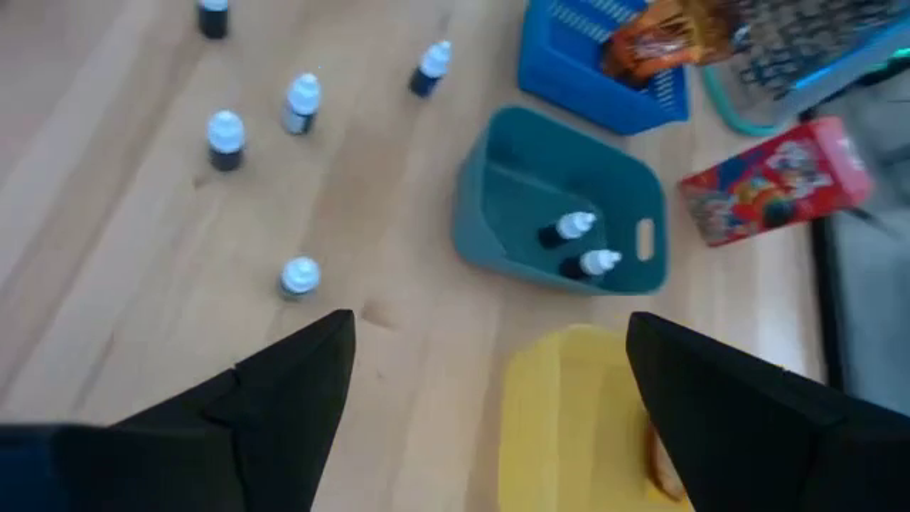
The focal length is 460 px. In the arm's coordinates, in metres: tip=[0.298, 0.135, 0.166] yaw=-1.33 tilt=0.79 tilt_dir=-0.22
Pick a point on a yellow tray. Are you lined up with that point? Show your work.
Yellow tray: pixel (573, 410)
Where the gripper would land, going straight down: (340, 379)
Error right in the picture ≈ 0.168 m
Error up in the picture ≈ -0.016 m
Picture right, in the arm's axes = (cos(yaw), sin(yaw)) = (cos(-1.33), sin(-1.33)) = (0.238, -0.971)
Picture up, in the arm's axes = (-sin(yaw), cos(yaw)) = (0.971, 0.238)
Move = error right × picture right + error up × picture up = 0.168 × (0.238, -0.971) + (-0.016) × (0.971, 0.238) = (0.024, -0.167) m
Goal = tip + move = (0.298, 0.135) + (0.024, -0.167) = (0.322, -0.032) m
Length of the move = √(0.024² + (-0.167)²) = 0.169 m
Lined up (within 0.02 m)? 0.169 ≥ 0.02, so no
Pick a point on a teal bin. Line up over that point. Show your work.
Teal bin: pixel (542, 172)
Where the gripper would land, going straight down: (340, 379)
Error right in the picture ≈ 0.142 m
Error up in the picture ≈ 0.160 m
Picture right, in the arm's axes = (cos(yaw), sin(yaw)) = (cos(-1.33), sin(-1.33)) = (0.238, -0.971)
Picture up, in the arm's axes = (-sin(yaw), cos(yaw)) = (0.971, 0.238)
Move = error right × picture right + error up × picture up = 0.142 × (0.238, -0.971) + 0.160 × (0.971, 0.238) = (0.189, -0.100) m
Goal = tip + move = (0.298, 0.135) + (0.189, -0.100) = (0.487, 0.035) m
Length of the move = √(0.189² + (-0.100)²) = 0.214 m
Already lined up (within 0.02 m)? 0.214 ≥ 0.02, so no
